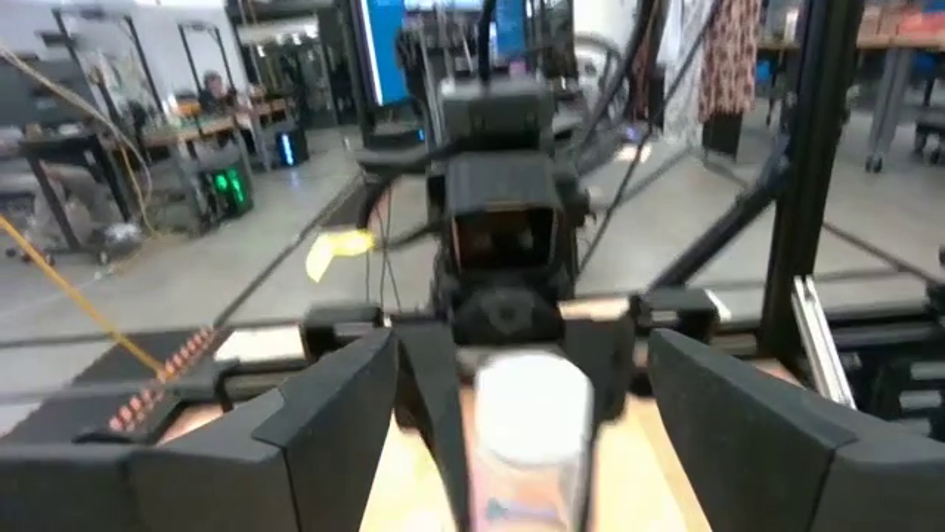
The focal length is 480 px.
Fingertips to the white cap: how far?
around 0.029 m
